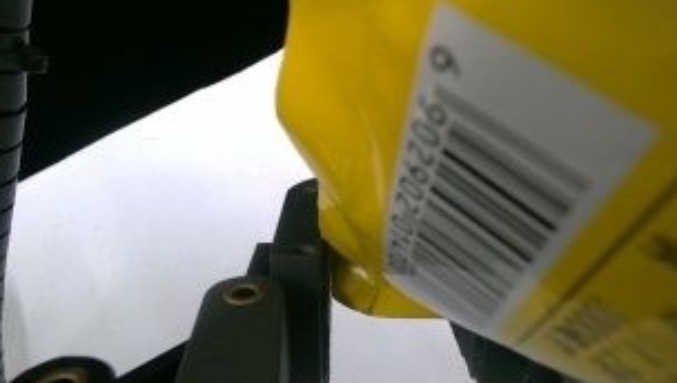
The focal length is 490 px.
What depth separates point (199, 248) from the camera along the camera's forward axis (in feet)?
0.931

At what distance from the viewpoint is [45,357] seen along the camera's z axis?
256 mm

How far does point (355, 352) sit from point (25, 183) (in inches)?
11.35

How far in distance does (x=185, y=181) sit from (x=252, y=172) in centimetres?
4.7

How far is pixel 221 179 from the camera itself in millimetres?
320

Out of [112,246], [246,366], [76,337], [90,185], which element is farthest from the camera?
[90,185]

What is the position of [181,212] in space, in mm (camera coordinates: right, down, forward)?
(-99, 13, 307)

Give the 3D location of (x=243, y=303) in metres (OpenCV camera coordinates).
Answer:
(-0.014, 0.017, 0.073)

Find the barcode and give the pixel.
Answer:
(499,179)

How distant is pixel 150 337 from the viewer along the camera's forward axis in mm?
251

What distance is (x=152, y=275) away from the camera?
0.278m

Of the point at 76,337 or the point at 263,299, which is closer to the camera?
the point at 263,299

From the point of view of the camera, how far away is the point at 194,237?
29.1cm

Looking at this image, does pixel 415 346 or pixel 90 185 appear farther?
pixel 90 185

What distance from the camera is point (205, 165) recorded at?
333 mm

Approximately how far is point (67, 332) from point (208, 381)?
249 mm

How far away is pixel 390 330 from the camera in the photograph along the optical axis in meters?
0.225
